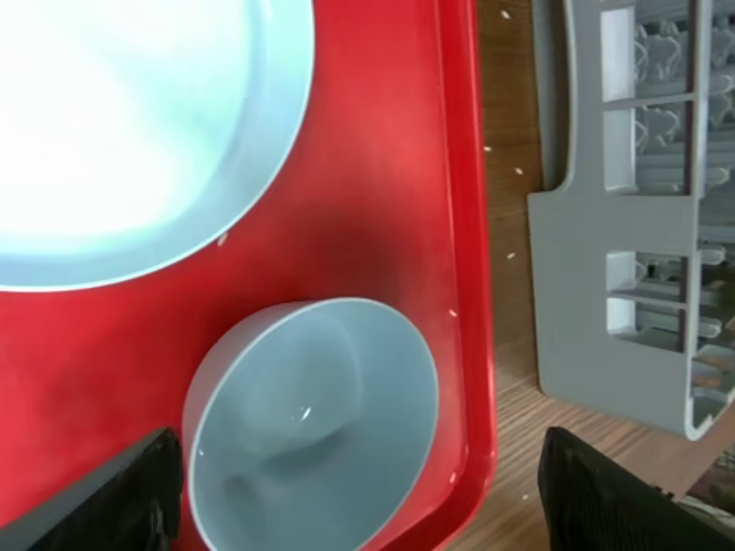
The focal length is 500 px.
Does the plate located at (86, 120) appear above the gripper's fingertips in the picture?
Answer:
yes
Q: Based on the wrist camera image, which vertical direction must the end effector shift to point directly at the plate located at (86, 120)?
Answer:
up
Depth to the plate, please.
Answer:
about 17.3 cm
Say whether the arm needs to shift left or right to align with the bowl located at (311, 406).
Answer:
left
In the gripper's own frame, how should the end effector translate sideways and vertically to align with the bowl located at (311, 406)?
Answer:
left by 2.6 cm and down by 9.6 cm
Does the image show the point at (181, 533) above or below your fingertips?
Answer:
below
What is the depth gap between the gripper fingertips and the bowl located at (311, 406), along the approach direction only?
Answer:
about 12.5 cm
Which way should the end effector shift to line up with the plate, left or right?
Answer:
left
